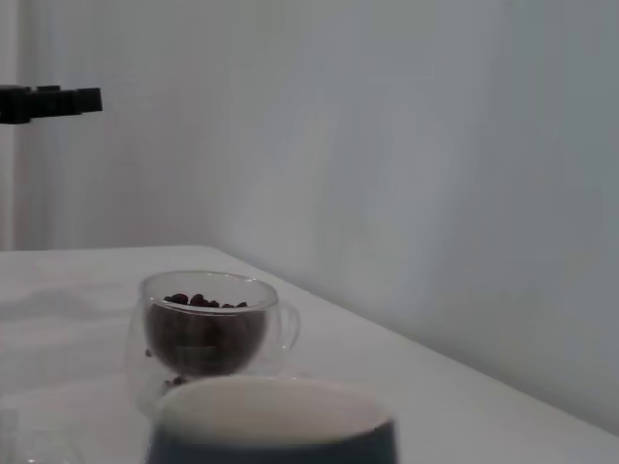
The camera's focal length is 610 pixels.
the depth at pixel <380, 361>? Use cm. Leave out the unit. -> 50.9
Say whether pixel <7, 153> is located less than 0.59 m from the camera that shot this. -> No.
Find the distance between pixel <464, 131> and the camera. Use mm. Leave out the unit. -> 515
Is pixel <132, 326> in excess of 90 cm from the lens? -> No.
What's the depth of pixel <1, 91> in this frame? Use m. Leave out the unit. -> 0.466
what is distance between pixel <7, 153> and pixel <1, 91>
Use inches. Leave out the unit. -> 41.4
